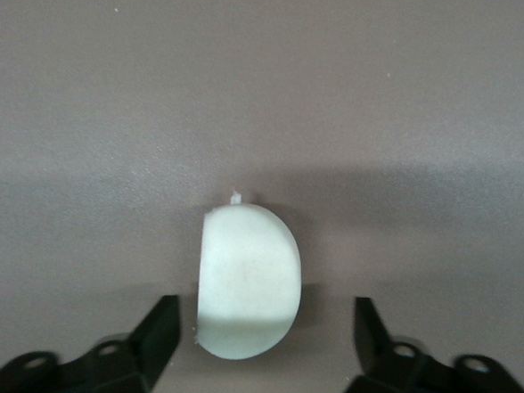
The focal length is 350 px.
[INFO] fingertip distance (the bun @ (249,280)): 4 cm
